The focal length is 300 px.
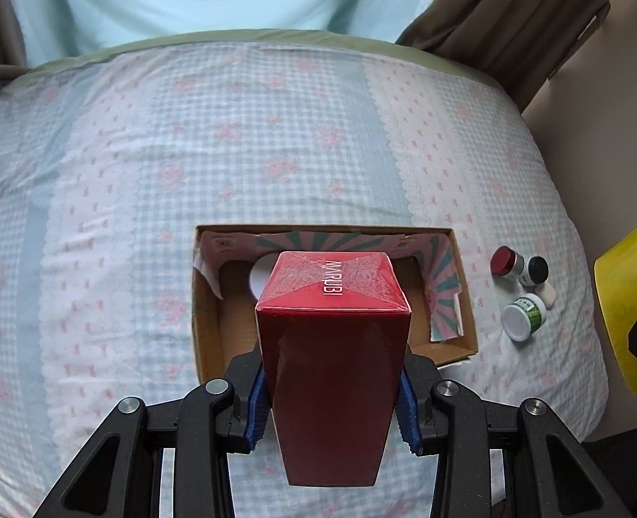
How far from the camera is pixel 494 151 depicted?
22.16 inches

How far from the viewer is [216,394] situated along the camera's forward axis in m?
0.076

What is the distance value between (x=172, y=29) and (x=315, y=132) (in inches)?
24.99

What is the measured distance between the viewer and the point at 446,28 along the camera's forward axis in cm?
58.4

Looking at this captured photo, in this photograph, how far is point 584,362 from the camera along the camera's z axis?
447 mm

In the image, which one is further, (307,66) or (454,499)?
(307,66)

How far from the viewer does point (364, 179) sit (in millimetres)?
466

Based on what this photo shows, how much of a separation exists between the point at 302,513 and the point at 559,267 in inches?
26.10

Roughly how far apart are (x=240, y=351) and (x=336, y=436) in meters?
0.277

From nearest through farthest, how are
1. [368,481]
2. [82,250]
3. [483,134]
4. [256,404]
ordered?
[256,404], [368,481], [82,250], [483,134]

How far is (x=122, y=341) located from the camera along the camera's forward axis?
324 mm

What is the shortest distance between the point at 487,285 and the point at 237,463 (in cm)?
47.0

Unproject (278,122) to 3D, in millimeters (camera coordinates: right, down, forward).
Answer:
(-69, -227, 468)

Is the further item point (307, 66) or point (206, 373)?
point (307, 66)

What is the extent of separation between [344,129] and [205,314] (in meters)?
0.379

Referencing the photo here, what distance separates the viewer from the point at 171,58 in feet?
1.527

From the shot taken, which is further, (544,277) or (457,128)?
(457,128)

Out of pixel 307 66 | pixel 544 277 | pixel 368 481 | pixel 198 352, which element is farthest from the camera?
pixel 307 66

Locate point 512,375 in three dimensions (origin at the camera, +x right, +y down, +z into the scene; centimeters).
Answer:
(32.7, 20.2, 41.2)

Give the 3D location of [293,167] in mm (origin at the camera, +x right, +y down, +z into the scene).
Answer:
(-38, -138, 446)

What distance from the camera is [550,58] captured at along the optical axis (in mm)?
558

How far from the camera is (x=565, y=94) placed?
0.604 meters

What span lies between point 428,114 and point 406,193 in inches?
8.72
